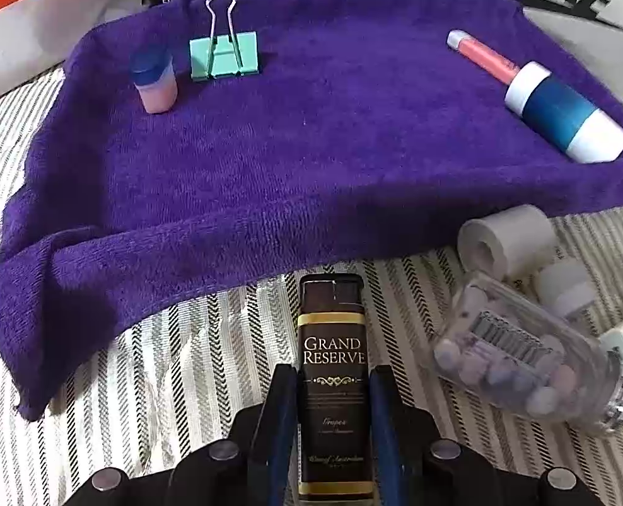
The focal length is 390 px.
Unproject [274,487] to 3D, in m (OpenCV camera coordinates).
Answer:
(-0.008, 0.047, 0.068)

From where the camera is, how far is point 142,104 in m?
0.200

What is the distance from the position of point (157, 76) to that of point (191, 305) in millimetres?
122

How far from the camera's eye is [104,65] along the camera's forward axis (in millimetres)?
203

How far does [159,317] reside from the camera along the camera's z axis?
0.458ft

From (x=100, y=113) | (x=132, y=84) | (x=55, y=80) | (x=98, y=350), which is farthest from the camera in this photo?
(x=55, y=80)

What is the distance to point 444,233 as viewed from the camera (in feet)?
0.476

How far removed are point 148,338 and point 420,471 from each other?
10.8cm

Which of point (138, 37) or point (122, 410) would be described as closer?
point (122, 410)

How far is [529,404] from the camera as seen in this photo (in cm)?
10.7

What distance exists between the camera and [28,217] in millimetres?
120

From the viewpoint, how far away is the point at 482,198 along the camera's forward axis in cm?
13.2

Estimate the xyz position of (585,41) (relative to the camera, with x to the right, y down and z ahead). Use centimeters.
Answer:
(22.6, -18.5, 22.9)

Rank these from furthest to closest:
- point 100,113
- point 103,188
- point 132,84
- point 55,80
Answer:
point 55,80 → point 132,84 → point 100,113 → point 103,188

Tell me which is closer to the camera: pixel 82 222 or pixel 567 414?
pixel 567 414

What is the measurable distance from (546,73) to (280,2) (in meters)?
0.180

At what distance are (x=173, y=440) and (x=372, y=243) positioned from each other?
0.101 m

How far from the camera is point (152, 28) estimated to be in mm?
214

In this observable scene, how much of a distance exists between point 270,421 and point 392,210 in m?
0.078

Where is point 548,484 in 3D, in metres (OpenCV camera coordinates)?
(0.047, 0.046, 0.056)

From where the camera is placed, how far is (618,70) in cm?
22.7

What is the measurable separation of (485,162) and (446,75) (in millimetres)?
82
